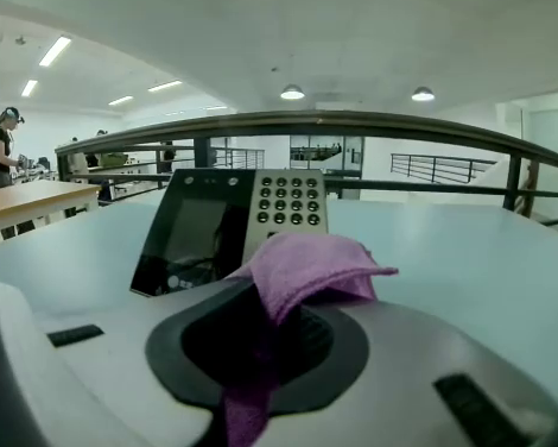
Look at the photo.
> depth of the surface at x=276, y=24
about 2.21 metres
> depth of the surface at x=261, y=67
about 3.54 metres
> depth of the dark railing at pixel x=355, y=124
about 0.51 metres
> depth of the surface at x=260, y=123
about 0.54 metres
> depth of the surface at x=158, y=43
about 1.41 metres
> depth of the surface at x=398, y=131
about 0.51 metres
